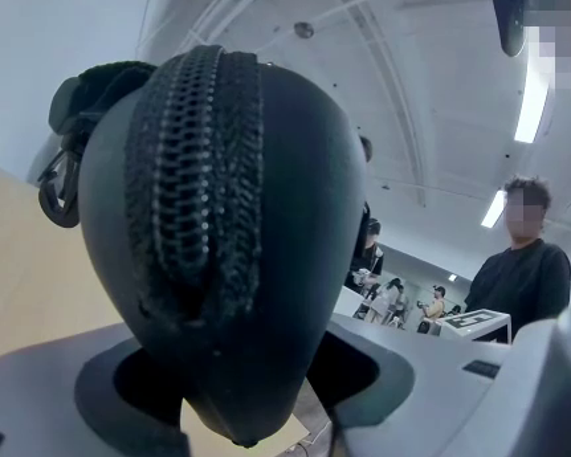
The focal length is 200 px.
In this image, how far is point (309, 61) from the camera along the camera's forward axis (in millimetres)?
2467

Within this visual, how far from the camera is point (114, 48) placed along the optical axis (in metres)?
0.823

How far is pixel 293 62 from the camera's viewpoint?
2.580 metres

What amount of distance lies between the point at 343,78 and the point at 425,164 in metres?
2.063

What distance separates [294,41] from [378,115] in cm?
170.2

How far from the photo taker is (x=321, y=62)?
2.417 metres

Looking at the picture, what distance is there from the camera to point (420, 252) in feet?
14.146

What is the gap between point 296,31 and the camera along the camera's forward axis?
140.4 centimetres

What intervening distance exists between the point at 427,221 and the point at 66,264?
17.896ft

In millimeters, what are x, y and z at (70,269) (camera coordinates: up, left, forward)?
(-116, 518, 321)

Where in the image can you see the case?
(211, 235)

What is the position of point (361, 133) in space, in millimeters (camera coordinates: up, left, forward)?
(1744, -1459, 3500)

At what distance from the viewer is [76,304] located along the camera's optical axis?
0.860 feet

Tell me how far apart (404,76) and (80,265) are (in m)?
3.166

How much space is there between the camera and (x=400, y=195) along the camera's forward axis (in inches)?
177.87
